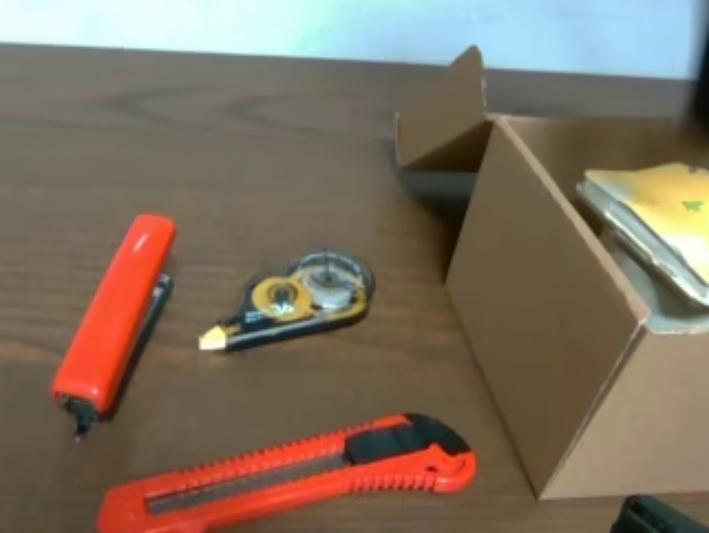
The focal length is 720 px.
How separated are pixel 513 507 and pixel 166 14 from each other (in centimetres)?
45.4

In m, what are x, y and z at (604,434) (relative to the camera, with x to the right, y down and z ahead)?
(0.090, 0.062, 0.272)

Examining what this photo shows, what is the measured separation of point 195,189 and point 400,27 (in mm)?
269

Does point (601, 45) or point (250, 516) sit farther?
point (601, 45)

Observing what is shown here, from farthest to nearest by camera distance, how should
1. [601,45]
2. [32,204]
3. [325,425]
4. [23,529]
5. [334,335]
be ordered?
[601,45], [32,204], [334,335], [325,425], [23,529]

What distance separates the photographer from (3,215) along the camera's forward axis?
377mm

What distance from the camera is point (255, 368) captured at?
32.2cm

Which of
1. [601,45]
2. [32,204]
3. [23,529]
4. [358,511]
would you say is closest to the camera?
[23,529]

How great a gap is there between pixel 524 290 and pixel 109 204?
0.235 m

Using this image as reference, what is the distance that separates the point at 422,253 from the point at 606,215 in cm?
12.8

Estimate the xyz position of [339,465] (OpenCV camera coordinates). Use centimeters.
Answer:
(-0.7, 7.8, 27.9)

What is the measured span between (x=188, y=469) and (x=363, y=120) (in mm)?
328

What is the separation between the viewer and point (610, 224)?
303 millimetres

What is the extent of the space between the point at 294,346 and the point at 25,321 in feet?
0.415

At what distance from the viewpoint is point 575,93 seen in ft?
2.058

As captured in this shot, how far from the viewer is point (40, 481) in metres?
0.257

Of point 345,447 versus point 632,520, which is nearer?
point 632,520

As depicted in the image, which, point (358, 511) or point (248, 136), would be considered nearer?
point (358, 511)

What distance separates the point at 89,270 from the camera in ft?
1.159

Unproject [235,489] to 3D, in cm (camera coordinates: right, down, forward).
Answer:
(-4.5, 8.3, 26.2)

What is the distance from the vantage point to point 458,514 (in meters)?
0.282

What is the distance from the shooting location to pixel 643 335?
0.236 meters

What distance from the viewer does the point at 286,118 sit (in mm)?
518
